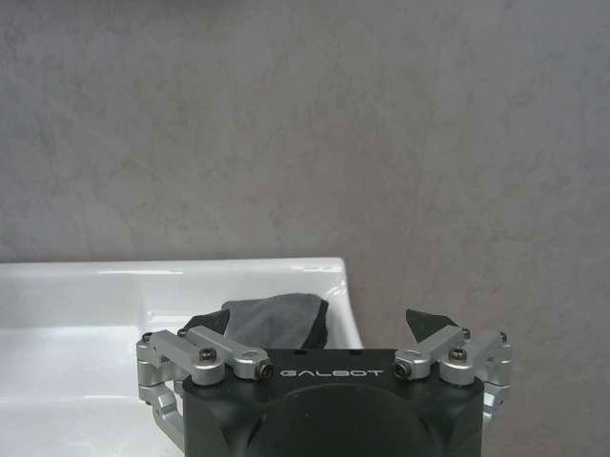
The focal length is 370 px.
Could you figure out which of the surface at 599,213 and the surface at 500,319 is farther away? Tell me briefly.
I think the surface at 500,319.

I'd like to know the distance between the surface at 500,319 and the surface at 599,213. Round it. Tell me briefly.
approx 18 centimeters

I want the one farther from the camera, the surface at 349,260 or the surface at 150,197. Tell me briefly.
the surface at 349,260

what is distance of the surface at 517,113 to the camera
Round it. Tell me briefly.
Around 37 centimeters.

